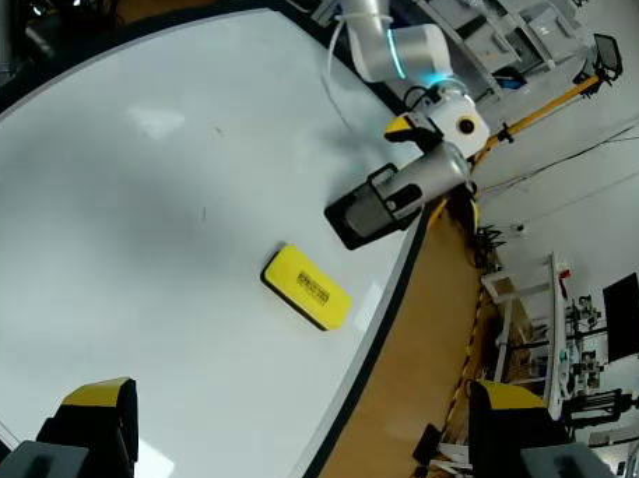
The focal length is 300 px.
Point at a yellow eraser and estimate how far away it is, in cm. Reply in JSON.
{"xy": [291, 276], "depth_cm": 32.8}
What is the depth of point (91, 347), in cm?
21.4
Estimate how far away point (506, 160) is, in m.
1.948
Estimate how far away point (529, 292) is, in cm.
203.5
